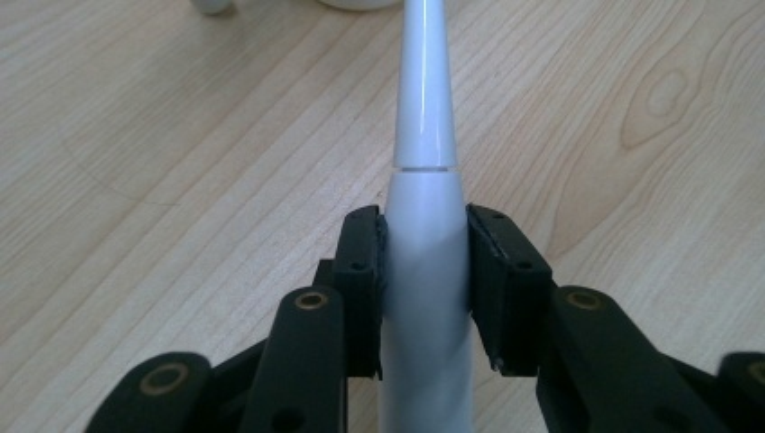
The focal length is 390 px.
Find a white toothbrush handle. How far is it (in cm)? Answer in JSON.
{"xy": [424, 136], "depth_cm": 9.2}
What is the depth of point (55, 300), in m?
0.140
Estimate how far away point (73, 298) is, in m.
0.140
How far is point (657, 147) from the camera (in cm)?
15.9
